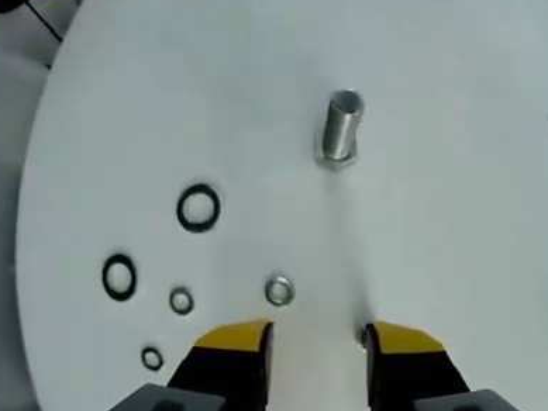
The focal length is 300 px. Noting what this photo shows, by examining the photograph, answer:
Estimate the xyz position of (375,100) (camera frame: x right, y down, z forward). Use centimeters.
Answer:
(8.0, -8.4, 21.9)

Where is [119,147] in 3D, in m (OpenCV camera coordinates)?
(-0.132, -0.047, 0.226)

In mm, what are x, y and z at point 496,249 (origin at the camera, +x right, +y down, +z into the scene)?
(168, 36, 181)

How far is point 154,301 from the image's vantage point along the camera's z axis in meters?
0.191

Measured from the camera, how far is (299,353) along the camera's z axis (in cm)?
17.6

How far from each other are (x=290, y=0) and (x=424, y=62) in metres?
0.151

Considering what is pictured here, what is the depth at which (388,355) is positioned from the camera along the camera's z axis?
0.079 meters

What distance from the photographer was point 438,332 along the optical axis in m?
0.170

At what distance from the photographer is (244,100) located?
22.7 centimetres

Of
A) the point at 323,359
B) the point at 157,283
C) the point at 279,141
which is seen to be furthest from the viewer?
the point at 279,141

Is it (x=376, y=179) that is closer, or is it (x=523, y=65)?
(x=376, y=179)

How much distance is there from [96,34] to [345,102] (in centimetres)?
32.5

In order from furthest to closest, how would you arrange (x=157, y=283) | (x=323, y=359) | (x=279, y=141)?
(x=279, y=141)
(x=157, y=283)
(x=323, y=359)

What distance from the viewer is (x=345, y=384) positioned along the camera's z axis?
0.550 feet

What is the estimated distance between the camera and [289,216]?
20.0 cm

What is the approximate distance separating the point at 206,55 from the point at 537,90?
0.352 meters

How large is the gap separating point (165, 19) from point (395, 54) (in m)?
0.242

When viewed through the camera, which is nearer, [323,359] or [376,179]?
[323,359]

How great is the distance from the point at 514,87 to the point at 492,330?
0.240 metres

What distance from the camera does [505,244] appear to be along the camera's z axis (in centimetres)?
18.1

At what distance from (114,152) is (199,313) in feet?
0.482

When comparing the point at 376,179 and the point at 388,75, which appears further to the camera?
the point at 388,75

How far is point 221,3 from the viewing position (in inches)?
10.42
